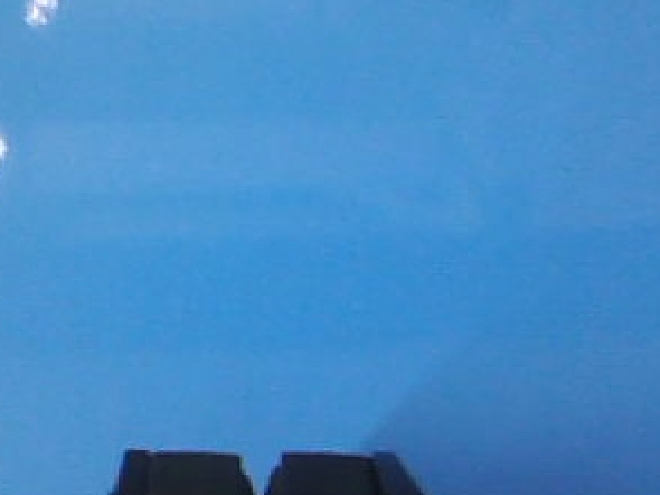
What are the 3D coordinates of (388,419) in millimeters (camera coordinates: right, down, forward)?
(8, 25, 159)

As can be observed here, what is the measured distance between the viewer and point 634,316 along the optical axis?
16.3 cm

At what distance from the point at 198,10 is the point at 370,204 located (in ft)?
0.14

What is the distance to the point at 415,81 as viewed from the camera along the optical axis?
172 mm

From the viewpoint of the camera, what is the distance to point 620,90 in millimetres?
173

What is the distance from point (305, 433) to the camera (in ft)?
0.52

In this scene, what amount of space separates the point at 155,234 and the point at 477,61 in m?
0.06

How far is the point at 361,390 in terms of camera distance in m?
0.16

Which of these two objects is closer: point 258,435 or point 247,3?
point 258,435

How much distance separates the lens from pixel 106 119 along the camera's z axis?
0.17m

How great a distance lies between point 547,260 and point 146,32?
0.07 meters

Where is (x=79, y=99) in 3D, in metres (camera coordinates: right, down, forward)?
(-0.039, -0.023, 0.170)

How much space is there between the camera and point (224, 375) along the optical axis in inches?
6.27

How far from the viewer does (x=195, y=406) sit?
0.16 metres

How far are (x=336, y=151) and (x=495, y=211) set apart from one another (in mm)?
26

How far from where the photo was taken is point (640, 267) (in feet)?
0.54

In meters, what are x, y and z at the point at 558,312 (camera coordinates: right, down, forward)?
(0.033, 0.009, 0.163)

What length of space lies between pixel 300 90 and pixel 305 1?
0.61 inches

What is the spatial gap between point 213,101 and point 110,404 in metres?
0.05
